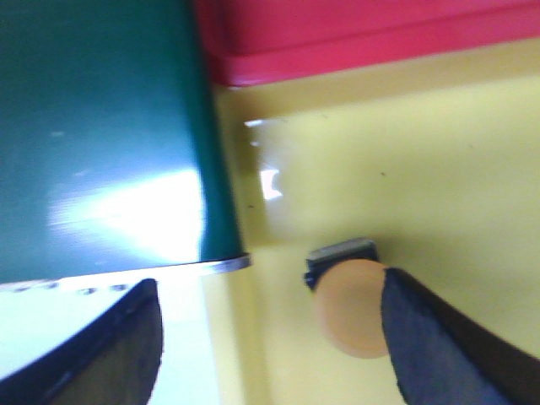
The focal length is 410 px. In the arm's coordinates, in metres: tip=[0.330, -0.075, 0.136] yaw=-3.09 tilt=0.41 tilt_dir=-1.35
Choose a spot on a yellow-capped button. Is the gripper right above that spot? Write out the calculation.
Yellow-capped button: pixel (354, 306)
Going straight down, the gripper lands at: (291, 257)
Error right in the image ≈ 0.026 m
Error up in the image ≈ -0.010 m
Image right, in the arm's axes = (cos(yaw), sin(yaw)) = (cos(-3.09), sin(-3.09)) = (-0.999, -0.052)
Image up, in the arm's axes = (-sin(yaw), cos(yaw)) = (0.052, -0.999)
Move = error right × image right + error up × image up = 0.026 × (-0.999, -0.052) + (-0.010) × (0.052, -0.999) = (-0.026, 0.009) m
New position = tip + move = (0.330, -0.075) + (-0.026, 0.009) = (0.304, -0.066) m
Distance to move = √((-0.026)² + 0.009²) = 0.028 m
Lined up (within 0.02 m)? 0.028 ≥ 0.02, so no
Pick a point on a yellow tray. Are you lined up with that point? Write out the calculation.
Yellow tray: pixel (422, 169)
Going straight down, the gripper lands at: (291, 257)
Error right in the image ≈ 0.074 m
Error up in the image ≈ 0.048 m
Image right, in the arm's axes = (cos(yaw), sin(yaw)) = (cos(-3.09), sin(-3.09)) = (-0.999, -0.052)
Image up, in the arm's axes = (-sin(yaw), cos(yaw)) = (0.052, -0.999)
Move = error right × image right + error up × image up = 0.074 × (-0.999, -0.052) + 0.048 × (0.052, -0.999) = (-0.071, -0.052) m
New position = tip + move = (0.330, -0.075) + (-0.071, -0.052) = (0.259, -0.127) m
Distance to move = √((-0.071)² + (-0.052)²) = 0.088 m
Lined up (within 0.02 m)? 0.088 ≥ 0.02, so no
